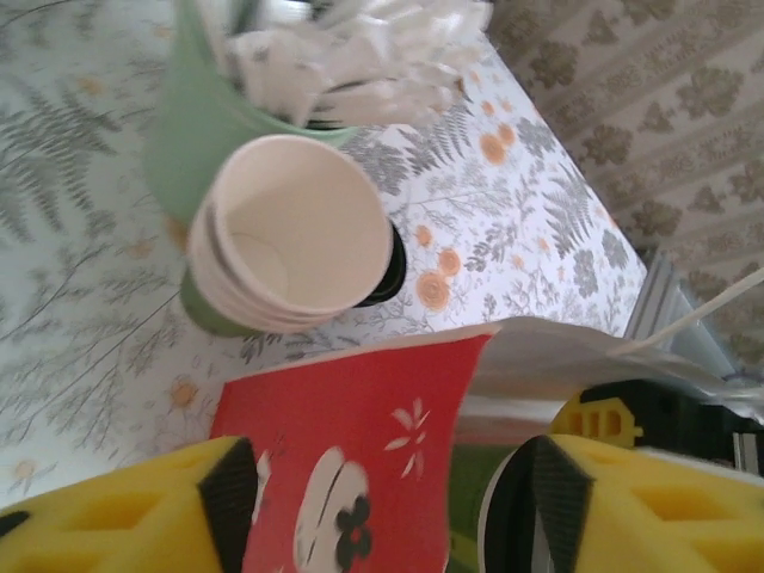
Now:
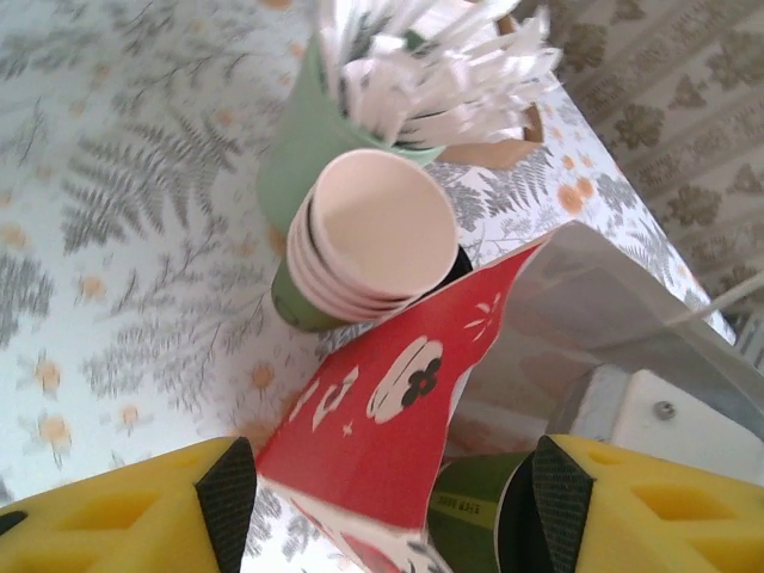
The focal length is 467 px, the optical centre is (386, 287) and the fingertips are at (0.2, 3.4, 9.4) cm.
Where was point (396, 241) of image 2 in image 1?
[318, 234]
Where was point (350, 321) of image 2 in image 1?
[275, 332]
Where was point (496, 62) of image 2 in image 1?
[418, 23]
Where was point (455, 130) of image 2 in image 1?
[378, 110]
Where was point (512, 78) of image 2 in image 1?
[439, 41]
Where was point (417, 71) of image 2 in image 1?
[326, 44]
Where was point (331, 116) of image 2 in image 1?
[223, 94]
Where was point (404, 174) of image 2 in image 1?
[320, 160]
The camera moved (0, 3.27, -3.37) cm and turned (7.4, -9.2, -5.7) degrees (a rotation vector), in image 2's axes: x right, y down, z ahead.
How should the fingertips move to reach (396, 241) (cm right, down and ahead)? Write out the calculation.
Same point in image 1: (318, 234)
Lens distortion: small
Without the rotation = (318, 234) rotated by (-7.4, 9.2, 5.7) degrees = (396, 292)
Parallax in y = 292 - 241 = 51 px
Pixels from centre = 292 - 287 = 5 px
Depth = (focal length × move down - pixels from centre × move ahead) / parallax = (467 × 3.27 - 5 × (-3.37)) / 51 = (1527.09 - (-16.85)) / 51 = 1543.94 / 51 = 30.3 cm
Right of the camera = (x - centre x) × depth / focal length = (396 - 386) × 30.3 / 467 = 0.6 cm
Down from the camera = (y - centre y) × depth / focal length = (241 - 287) × 30.3 / 467 = -3.0 cm
Offset = (right, down, depth) - fingertips = (0.6, -3.0, 30.3) - (0.2, 3.4, 9.4) = (0.4, -6.4, 20.9) cm
Between the fingers? no
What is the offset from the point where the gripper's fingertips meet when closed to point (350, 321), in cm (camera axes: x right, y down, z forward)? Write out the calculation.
Same point in image 1: (275, 332)
Lens distortion: small
Without the rotation = (275, 332) rotated by (-7.4, 9.2, 5.7) degrees = (344, 384)
Parallax in y = 384 - 321 = 63 px
Pixels from centre = 384 - 287 = 97 px
Depth = (focal length × move down - pixels from centre × move ahead) / parallax = (467 × 3.27 - 97 × (-3.37)) / 63 = (1527.09 - (-326.89)) / 63 = 1853.98 / 63 = 29.4 cm
Right of the camera = (x - centre x) × depth / focal length = (350 - 386) × 29.4 / 467 = -2.3 cm
Down from the camera = (y - centre y) × depth / focal length = (321 - 287) × 29.4 / 467 = 2.1 cm
Offset = (right, down, depth) - fingertips = (-2.3, 2.1, 29.4) - (0.2, 3.4, 9.4) = (-2.5, -1.3, 20.0) cm
Between the fingers? no
